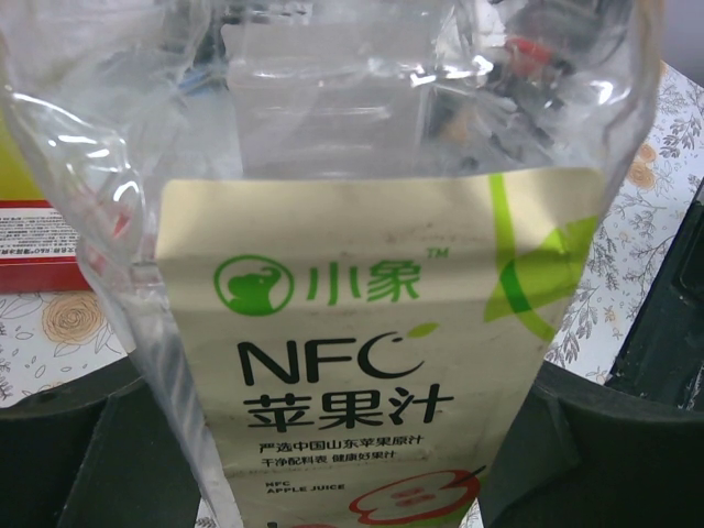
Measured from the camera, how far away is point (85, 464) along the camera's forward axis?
67 millimetres

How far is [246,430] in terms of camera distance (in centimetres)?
6.8

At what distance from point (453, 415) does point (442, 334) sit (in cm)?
1.9

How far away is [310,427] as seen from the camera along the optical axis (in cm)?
6.9

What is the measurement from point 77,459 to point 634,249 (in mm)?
492

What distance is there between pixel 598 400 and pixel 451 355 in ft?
0.097

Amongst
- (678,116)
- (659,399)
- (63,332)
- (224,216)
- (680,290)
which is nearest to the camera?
(224,216)

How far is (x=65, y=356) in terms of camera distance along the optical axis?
0.283 metres

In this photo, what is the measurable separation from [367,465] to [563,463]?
3.3cm

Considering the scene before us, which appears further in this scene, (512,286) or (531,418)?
(531,418)

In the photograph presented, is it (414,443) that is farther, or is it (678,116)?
(678,116)

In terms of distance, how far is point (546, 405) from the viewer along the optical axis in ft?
0.243

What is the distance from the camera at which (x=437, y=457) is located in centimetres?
7.7

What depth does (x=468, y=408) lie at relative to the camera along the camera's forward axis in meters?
0.069

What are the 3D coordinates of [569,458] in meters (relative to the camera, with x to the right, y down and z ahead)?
(0.036, 0.031, 0.069)

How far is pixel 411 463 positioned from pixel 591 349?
0.354 metres

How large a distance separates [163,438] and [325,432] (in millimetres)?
44

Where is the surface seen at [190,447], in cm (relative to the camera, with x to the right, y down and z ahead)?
(-2.8, 3.3, 7.8)

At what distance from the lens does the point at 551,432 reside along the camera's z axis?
72mm

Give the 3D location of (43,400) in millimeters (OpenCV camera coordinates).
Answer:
(-48, 21, 69)

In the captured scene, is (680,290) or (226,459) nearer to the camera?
(226,459)

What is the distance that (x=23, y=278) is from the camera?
0.278 m

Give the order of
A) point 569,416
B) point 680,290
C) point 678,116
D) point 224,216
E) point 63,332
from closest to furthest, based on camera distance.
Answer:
1. point 224,216
2. point 569,416
3. point 63,332
4. point 680,290
5. point 678,116
